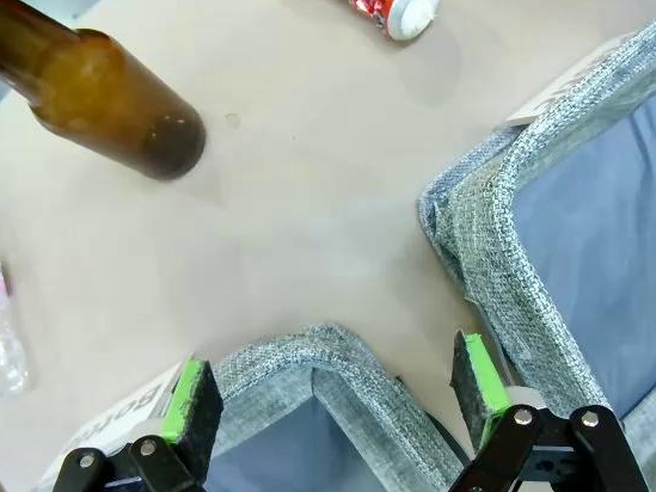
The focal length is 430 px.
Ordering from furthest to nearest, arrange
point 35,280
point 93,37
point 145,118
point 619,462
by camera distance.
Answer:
point 35,280 > point 145,118 > point 93,37 > point 619,462

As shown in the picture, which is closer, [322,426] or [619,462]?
[619,462]

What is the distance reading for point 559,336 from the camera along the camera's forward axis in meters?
0.122

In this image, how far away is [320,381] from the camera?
0.233 m

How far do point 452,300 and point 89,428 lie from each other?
250mm

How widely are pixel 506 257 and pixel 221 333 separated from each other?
0.593 ft

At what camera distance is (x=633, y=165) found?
0.224 meters

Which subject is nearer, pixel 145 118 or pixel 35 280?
pixel 145 118

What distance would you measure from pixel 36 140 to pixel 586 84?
362 mm

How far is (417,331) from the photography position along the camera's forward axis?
240 millimetres

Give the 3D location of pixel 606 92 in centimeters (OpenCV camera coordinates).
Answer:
(10.3, -5.6, 13.0)

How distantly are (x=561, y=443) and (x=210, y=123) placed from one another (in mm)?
257

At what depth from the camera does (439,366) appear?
0.237 metres

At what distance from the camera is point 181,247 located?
26.1 cm

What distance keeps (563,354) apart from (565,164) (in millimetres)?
150

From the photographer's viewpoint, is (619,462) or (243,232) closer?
(619,462)

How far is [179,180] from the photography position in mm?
266

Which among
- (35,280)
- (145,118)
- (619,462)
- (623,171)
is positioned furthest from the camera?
(35,280)

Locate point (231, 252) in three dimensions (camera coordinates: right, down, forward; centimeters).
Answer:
(-5.8, 0.4, 25.7)

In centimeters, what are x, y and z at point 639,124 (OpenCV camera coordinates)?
(20.4, -7.8, 22.4)

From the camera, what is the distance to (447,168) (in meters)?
0.245

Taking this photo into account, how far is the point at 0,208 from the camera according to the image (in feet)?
0.934

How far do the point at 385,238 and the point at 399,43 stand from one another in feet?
0.413
